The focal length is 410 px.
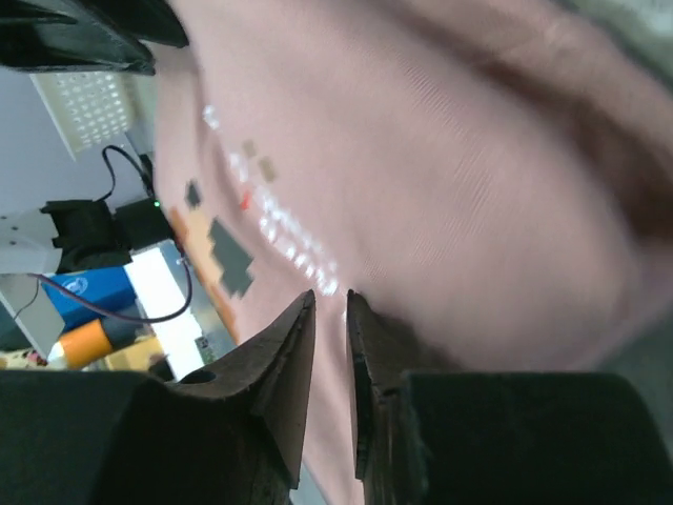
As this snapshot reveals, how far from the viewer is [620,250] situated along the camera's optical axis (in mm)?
71

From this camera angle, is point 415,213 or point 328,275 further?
point 328,275

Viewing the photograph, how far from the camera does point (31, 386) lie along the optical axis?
0.110 ft

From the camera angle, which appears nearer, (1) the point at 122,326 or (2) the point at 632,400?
(2) the point at 632,400

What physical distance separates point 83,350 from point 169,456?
331.0 centimetres

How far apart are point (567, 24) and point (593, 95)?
0.042 ft

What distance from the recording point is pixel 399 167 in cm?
11.0

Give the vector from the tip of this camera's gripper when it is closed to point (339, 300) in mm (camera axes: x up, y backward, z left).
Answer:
(0, -2, -3)

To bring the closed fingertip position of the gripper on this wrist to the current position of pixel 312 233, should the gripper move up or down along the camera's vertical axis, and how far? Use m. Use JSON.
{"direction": "up", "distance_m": 0.025}

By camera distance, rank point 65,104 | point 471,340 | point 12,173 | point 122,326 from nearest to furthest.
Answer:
point 471,340 < point 65,104 < point 12,173 < point 122,326

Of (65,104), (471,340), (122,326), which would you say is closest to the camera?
(471,340)

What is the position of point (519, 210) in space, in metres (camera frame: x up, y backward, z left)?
(0.008, -0.085, -0.036)

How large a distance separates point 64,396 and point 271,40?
13.0 cm

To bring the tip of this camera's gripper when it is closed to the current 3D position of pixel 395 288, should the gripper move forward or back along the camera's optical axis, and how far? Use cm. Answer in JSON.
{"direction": "back", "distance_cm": 2.6}

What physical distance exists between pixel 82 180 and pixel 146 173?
0.28 metres

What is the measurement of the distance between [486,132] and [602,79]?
23mm

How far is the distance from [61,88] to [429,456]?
0.55m

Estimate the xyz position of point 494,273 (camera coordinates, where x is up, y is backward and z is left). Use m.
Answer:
(-0.005, -0.096, -0.035)

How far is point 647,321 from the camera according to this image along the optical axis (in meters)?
0.07

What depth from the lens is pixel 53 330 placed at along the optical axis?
1119mm

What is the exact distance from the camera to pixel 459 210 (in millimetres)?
98

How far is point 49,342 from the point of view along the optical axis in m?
1.10

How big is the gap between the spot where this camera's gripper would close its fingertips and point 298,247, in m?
0.03

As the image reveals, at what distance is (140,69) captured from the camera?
194 millimetres

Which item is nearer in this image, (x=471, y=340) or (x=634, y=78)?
(x=634, y=78)

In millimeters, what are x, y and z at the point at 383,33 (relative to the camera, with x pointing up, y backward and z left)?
(52, -98, -9)

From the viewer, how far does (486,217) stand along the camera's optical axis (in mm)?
93
